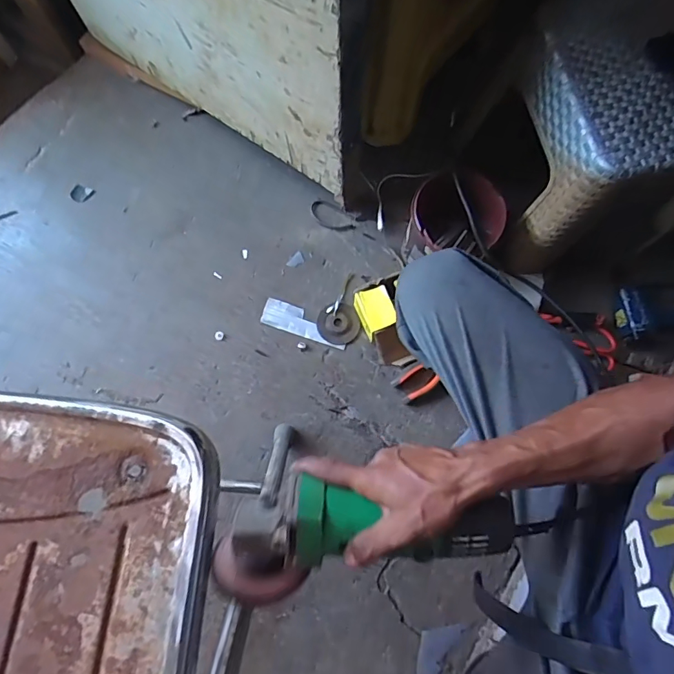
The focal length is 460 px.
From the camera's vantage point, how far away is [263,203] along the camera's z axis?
2.715 feet

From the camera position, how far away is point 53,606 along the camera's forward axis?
313 mm

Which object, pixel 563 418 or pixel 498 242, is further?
pixel 498 242

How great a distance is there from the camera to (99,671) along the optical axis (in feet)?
0.995

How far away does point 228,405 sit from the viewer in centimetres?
74.2

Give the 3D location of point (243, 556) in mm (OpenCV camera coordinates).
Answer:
(-86, 201, 424)

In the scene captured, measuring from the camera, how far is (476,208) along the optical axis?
77.5 cm

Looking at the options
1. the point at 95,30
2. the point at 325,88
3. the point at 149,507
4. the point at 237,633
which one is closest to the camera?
the point at 149,507

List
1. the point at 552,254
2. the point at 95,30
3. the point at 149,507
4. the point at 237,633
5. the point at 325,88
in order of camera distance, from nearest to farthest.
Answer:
the point at 149,507
the point at 237,633
the point at 325,88
the point at 552,254
the point at 95,30

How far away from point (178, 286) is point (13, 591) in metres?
0.546

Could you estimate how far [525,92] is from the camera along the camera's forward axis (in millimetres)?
724

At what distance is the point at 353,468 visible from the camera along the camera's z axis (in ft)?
1.377

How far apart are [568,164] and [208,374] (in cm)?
61.6

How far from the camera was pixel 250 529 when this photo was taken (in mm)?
415

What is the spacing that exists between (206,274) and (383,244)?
320 millimetres

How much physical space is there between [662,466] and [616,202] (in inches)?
16.21

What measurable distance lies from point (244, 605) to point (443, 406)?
0.455 m

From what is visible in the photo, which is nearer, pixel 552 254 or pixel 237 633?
pixel 237 633

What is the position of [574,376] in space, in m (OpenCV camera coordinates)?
(0.260, 0.043, 0.500)

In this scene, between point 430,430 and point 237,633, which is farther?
point 430,430

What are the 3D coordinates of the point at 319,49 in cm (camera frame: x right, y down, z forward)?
(-1.9, -32.6, 50.5)

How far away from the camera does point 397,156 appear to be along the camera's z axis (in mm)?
882

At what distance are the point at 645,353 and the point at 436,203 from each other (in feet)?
1.460
